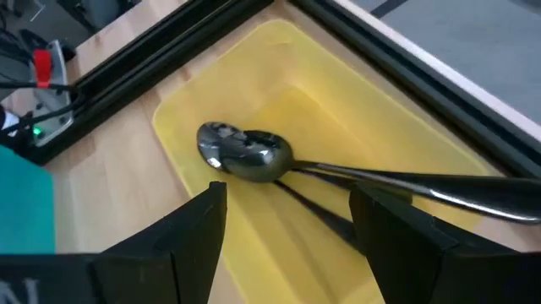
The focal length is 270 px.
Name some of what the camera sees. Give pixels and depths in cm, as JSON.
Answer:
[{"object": "dark shiny spoon", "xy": [254, 157], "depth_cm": 20.6}]

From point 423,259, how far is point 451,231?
10 mm

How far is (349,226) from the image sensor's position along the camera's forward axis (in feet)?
0.623

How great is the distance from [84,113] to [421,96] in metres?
0.348

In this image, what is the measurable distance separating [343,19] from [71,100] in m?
0.327

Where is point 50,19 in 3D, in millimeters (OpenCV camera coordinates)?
(-1659, -993, 2067)

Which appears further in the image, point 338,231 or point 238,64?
point 238,64

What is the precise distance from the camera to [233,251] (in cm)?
21.0

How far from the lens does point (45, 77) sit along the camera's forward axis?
31.6 cm

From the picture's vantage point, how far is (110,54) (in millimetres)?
386

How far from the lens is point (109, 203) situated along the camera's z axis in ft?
0.886

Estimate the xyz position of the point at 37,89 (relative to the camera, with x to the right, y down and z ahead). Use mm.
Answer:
(-293, -76, 345)

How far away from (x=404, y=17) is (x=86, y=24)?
2286 millimetres

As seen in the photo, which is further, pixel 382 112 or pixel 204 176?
pixel 204 176

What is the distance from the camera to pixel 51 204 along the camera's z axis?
0.951 ft

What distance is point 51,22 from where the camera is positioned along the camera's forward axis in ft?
6.828

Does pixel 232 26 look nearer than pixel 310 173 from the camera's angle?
No

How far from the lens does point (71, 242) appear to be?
0.263 meters
